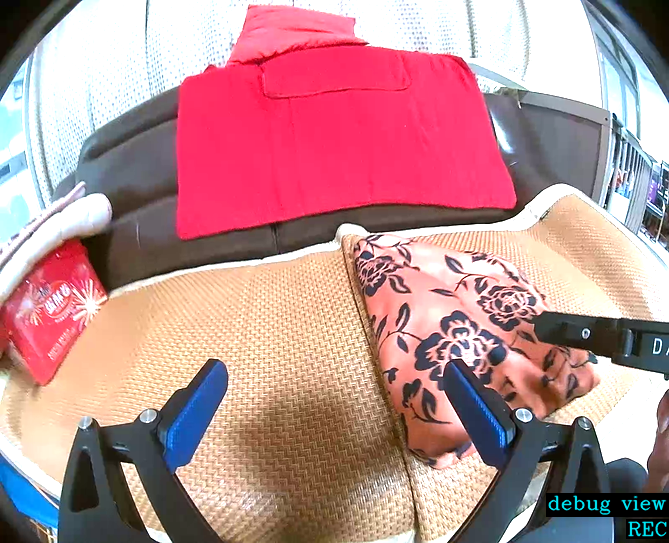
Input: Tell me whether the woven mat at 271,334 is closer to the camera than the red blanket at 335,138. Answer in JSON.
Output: {"answer": true}
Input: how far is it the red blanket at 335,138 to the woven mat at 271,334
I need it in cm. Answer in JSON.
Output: {"answer_cm": 45.7}
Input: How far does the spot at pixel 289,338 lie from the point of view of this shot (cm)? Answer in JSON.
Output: {"answer_cm": 32.4}
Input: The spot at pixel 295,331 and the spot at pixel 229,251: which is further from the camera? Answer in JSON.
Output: {"answer": "spot at pixel 229,251"}
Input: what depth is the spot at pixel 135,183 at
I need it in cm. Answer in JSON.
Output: {"answer_cm": 50.4}
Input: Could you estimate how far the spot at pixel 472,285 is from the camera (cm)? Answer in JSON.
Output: {"answer_cm": 27.1}
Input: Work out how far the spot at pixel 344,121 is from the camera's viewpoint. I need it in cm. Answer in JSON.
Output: {"answer_cm": 52.1}
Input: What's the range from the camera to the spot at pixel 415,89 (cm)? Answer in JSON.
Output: {"answer_cm": 52.3}
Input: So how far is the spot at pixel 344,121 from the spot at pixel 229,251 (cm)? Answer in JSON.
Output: {"answer_cm": 40.9}
